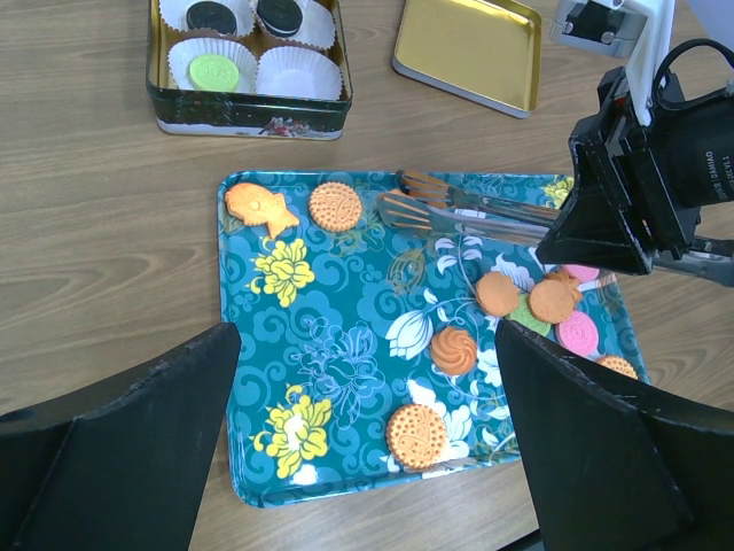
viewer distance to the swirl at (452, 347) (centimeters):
37.5
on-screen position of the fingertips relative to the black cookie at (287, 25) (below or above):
below
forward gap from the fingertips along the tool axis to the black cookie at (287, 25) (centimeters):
39.4
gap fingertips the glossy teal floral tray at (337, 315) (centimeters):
22.5
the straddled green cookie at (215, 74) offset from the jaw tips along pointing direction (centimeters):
32.2
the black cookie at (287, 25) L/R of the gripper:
left
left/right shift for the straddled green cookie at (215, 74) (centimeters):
13.9 left
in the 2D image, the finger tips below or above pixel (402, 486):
above
